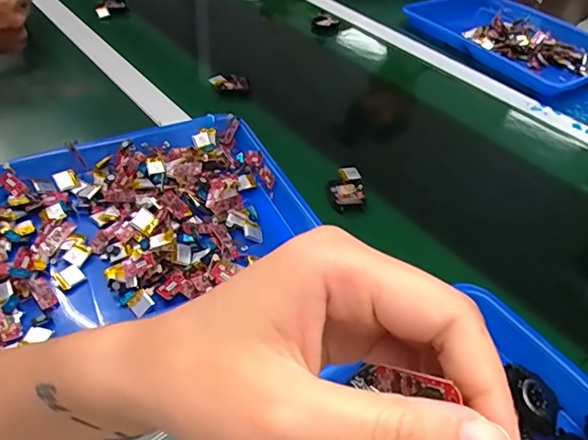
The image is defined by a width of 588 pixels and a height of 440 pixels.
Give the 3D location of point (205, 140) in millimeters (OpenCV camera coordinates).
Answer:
(-100, -90, 541)

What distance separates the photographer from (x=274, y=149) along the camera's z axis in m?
0.750

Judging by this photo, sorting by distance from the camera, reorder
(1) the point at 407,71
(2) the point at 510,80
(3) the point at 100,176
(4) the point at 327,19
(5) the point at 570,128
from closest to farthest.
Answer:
(3) the point at 100,176, (5) the point at 570,128, (2) the point at 510,80, (4) the point at 327,19, (1) the point at 407,71

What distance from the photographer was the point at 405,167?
1.571m

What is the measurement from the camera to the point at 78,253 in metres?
0.427

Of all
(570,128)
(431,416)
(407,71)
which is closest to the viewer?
(431,416)

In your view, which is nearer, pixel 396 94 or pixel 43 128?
pixel 43 128

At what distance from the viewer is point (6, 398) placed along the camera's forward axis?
0.645ft

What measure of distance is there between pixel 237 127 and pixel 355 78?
88.7 centimetres

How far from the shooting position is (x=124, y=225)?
0.432 meters

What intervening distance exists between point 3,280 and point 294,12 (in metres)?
0.931

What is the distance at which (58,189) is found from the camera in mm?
501

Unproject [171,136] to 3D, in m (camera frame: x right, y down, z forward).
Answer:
(-0.139, -0.095, 0.543)

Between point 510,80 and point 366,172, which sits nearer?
point 510,80

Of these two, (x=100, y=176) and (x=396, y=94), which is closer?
(x=100, y=176)

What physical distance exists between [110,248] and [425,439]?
0.374 metres

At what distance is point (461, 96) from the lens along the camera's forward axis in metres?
1.450

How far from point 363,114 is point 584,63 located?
709 millimetres

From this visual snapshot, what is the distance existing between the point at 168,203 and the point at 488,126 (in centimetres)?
129.9

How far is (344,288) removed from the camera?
0.126 m

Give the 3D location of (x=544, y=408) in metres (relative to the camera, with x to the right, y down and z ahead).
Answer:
(0.168, 0.127, 0.330)

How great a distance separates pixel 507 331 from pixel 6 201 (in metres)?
0.468

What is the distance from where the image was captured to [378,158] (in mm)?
1542
